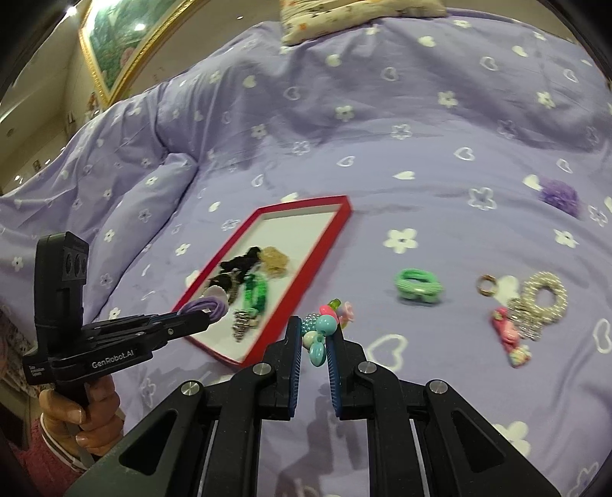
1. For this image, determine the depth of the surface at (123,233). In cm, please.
Roughly 56.4 centimetres.
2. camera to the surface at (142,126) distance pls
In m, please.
Roughly 0.685 metres.
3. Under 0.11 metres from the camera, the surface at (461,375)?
No
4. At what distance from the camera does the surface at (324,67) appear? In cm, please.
That's 42.9 centimetres.
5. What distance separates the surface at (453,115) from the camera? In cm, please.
Around 36.0 centimetres.
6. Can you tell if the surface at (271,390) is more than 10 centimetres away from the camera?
No
